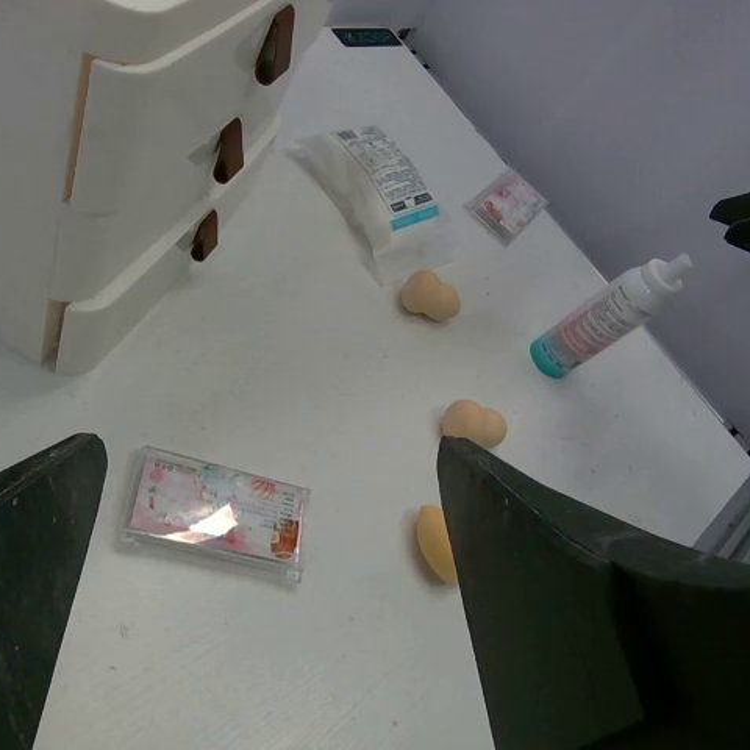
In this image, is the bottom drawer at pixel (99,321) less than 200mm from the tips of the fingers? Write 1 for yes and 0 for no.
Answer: 0
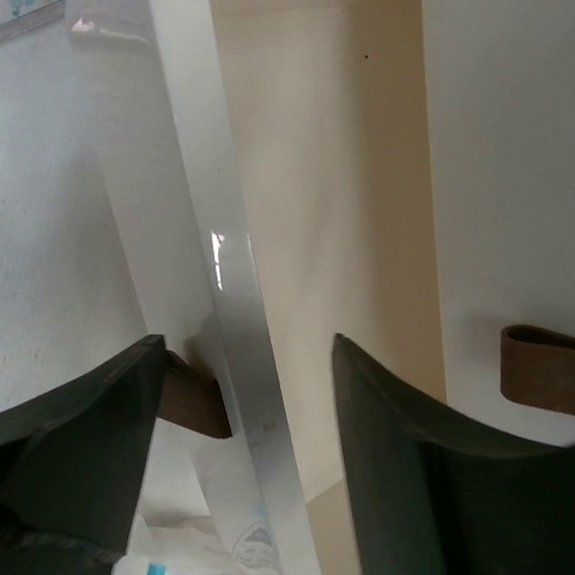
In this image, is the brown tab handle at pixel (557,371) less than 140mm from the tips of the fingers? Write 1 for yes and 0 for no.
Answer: 1
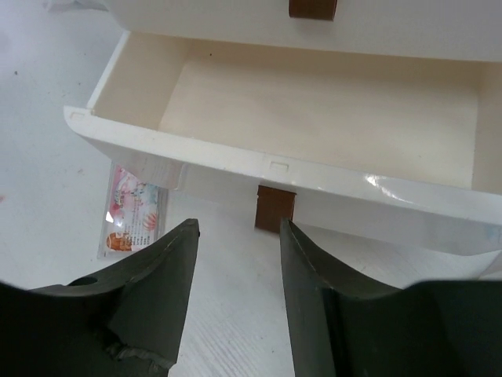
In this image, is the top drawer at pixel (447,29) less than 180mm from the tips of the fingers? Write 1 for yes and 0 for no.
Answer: 1
